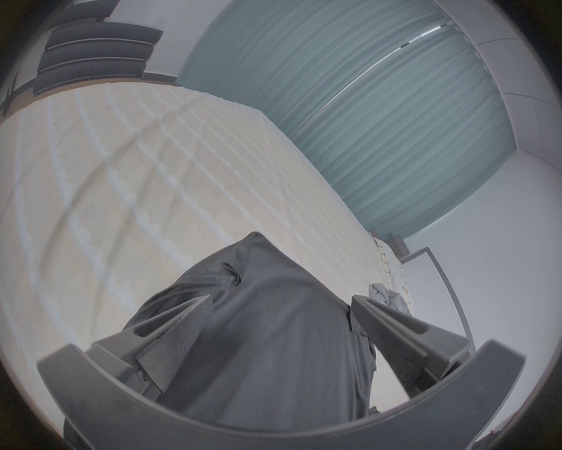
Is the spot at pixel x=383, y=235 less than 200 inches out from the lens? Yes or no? Yes
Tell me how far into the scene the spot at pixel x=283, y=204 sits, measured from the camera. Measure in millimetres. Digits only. 410
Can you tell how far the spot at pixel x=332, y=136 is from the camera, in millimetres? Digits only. 1209
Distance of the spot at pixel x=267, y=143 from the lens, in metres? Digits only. 0.621
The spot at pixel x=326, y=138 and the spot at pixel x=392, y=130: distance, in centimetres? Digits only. 61.2
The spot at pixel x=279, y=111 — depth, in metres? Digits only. 1.198
